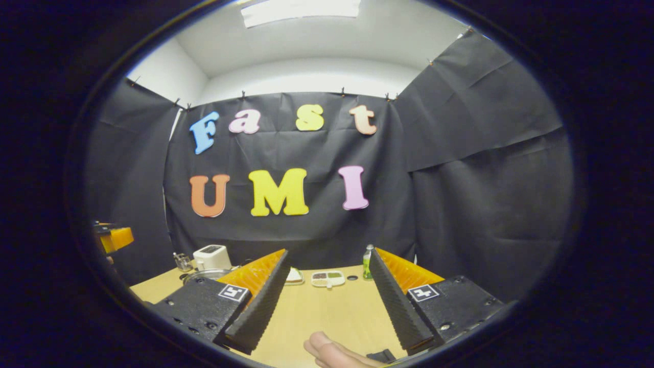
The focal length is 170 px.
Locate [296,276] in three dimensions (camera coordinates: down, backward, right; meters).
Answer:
(0.483, -0.677, -0.154)

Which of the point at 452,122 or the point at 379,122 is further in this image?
the point at 379,122

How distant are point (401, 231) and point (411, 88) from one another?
119.6cm

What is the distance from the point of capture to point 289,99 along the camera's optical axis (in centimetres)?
105.4

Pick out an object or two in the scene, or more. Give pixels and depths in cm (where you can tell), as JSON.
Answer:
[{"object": "sandwich plate", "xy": [295, 276], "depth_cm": 68.1}, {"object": "wooden table", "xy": [327, 312], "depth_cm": 42.2}, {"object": "green bottle", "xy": [367, 261]}, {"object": "divided dish", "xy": [330, 278], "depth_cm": 68.5}]

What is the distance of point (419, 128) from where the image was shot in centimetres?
92.7

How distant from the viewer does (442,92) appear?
0.602 m

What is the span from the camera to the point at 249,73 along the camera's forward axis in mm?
1420

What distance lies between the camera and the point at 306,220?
38.46 inches

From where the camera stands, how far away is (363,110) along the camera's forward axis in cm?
113.5

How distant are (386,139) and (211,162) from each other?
4.164ft

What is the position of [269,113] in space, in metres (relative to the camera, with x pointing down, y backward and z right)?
(-0.608, -1.013, -0.418)

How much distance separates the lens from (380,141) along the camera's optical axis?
110.4cm

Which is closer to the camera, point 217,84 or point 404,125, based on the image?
point 404,125

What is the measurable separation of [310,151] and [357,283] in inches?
35.62

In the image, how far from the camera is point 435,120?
75.2 cm

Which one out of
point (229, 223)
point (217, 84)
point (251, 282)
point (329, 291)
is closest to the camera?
point (251, 282)

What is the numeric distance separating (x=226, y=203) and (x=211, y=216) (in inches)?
6.01
